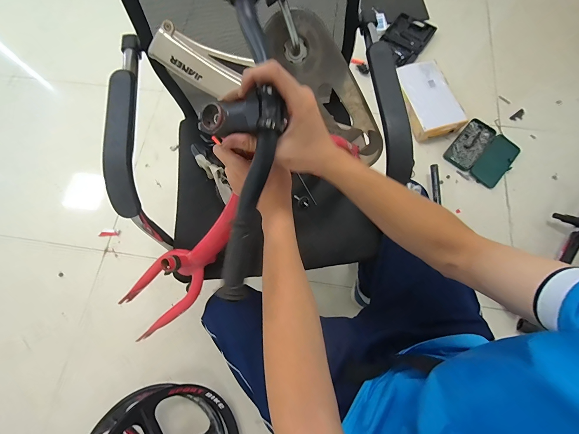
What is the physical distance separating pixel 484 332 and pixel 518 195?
89.8 centimetres

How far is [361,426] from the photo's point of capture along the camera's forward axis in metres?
0.41

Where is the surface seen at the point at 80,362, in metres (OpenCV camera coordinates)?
(-0.764, 0.533, 0.979)

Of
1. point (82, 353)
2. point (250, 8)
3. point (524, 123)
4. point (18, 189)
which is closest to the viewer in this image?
point (250, 8)

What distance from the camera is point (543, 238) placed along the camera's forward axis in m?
1.08

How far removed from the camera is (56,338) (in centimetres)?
99.8

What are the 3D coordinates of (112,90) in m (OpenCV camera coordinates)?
(-0.328, -0.235, 0.495)

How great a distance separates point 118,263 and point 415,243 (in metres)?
1.12

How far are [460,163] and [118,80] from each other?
123.8 centimetres

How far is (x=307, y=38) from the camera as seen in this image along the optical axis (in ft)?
1.67

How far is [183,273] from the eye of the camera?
0.56m

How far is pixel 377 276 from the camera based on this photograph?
1.909ft

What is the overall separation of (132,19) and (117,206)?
0.36m

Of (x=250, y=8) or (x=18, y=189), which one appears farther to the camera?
(x=18, y=189)

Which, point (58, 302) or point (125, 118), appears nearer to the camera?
point (125, 118)

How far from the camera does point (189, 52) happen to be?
52.7 centimetres

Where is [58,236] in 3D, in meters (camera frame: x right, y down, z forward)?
(-1.429, 0.120, 1.657)

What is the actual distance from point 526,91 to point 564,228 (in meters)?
0.66

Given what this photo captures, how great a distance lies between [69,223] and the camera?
170.3cm

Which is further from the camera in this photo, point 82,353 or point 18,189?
point 18,189

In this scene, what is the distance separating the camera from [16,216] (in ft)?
4.96

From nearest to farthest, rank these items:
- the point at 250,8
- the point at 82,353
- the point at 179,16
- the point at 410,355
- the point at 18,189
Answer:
1. the point at 250,8
2. the point at 410,355
3. the point at 179,16
4. the point at 82,353
5. the point at 18,189

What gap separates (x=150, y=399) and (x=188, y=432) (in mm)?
332
